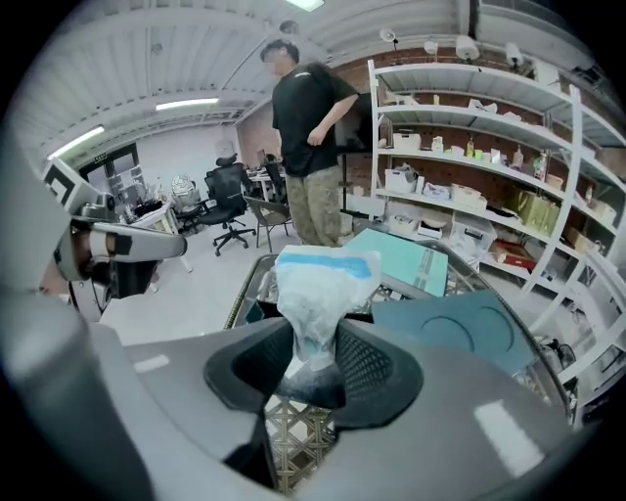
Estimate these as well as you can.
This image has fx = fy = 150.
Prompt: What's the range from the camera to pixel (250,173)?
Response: ~3.18 m.

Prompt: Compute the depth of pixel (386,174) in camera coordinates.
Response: ~1.30 m.

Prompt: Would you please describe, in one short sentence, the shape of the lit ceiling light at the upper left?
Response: It is long, straight and narrow, like a strip.

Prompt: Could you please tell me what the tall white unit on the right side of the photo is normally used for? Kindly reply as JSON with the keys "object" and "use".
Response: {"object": "shelving unit", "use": "storing and organising items"}

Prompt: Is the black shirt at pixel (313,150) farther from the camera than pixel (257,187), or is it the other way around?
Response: Pixel (257,187).

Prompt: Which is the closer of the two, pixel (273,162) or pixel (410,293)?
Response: Pixel (410,293).

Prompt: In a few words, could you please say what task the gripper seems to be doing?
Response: Holding or moving a crumpled, whitish plastic-like item

